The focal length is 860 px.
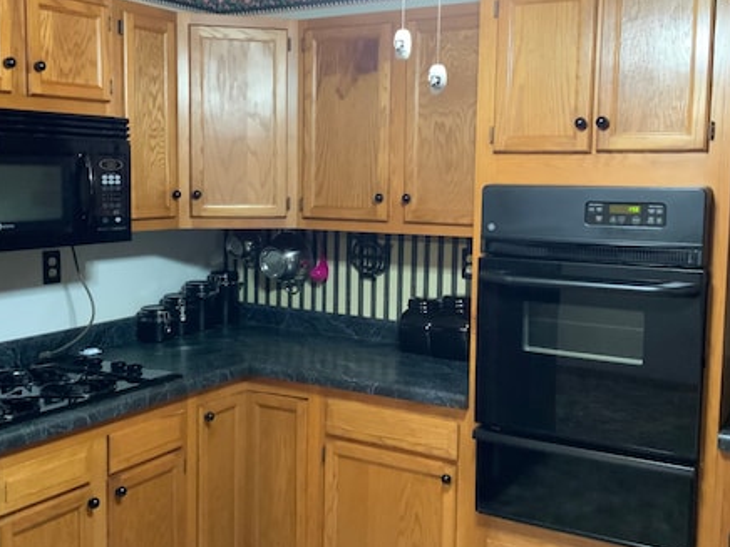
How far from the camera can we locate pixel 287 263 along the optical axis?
3479mm

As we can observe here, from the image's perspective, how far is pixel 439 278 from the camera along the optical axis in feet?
10.7

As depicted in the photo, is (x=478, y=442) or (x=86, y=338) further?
(x=86, y=338)

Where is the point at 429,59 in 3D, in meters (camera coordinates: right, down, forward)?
(0.22, -0.73, 2.92)

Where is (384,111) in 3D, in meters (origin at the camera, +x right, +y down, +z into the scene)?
(0.07, -0.57, 3.01)

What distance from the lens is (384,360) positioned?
303 centimetres

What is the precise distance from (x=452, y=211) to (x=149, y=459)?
1.27 m

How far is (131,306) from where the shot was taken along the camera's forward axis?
3.35 metres

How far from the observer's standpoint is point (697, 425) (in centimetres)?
227

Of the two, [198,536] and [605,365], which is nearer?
[605,365]

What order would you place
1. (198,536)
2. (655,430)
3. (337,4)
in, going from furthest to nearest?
(337,4), (198,536), (655,430)

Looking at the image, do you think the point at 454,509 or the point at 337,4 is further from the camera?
the point at 337,4

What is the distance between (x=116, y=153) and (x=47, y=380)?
2.46 ft

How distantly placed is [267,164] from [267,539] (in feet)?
4.44

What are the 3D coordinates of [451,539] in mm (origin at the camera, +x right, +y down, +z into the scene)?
(267, 827, 2693)

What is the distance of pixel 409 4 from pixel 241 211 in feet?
3.29

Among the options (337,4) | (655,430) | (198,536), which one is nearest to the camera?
(655,430)

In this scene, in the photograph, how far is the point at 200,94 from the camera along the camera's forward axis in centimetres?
308

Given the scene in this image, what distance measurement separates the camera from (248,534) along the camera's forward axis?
307 cm

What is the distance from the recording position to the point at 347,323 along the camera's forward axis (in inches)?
136

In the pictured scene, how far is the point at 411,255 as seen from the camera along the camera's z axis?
10.9 ft

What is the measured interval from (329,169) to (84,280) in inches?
38.9

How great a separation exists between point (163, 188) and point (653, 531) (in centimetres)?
192
